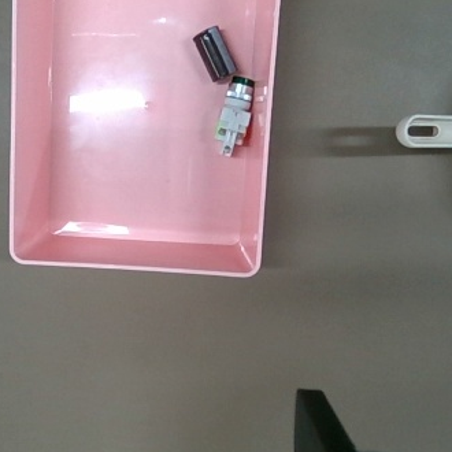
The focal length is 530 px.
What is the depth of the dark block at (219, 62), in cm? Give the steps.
Actual span ≈ 5.8 cm
Edges: (204, 29), (228, 81)
Span in pixels = √((228 - 204)² + (81 - 29)²) = 57 px
Depth = focal length · actual span / span in pixels = 530 · 5.8 / 57 = 53.9 cm
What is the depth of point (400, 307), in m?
0.608
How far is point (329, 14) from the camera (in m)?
0.570
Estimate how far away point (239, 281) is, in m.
0.607
